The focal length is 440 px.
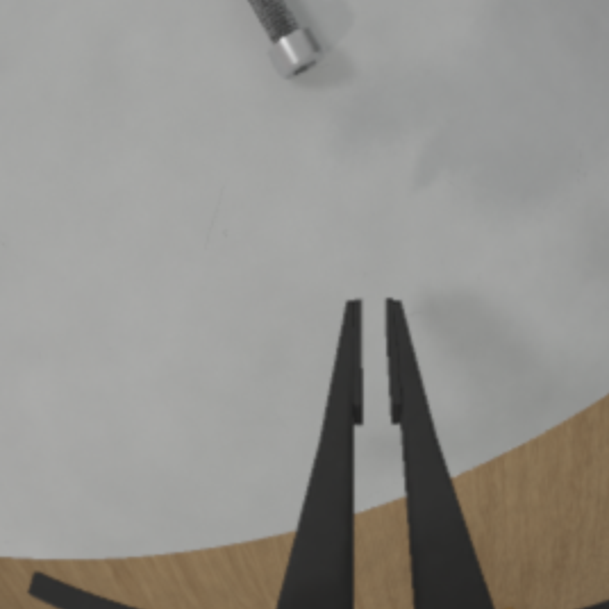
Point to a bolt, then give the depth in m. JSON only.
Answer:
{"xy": [269, 5], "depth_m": 0.125}

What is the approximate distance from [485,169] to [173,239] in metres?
0.13

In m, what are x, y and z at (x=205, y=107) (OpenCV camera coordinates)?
(-0.036, -0.066, 0.140)

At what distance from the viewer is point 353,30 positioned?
0.477ft

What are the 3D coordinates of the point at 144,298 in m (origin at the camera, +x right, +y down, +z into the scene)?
(-0.055, 0.000, 0.147)

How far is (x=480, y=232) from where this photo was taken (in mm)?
171

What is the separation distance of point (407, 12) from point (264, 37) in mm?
63

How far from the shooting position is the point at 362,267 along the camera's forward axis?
0.16 metres

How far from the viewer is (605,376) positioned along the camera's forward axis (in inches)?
8.04

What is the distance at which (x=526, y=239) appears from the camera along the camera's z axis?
0.18 metres

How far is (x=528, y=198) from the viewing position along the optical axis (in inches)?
6.87

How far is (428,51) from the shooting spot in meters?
0.15

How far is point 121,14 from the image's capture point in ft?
0.41
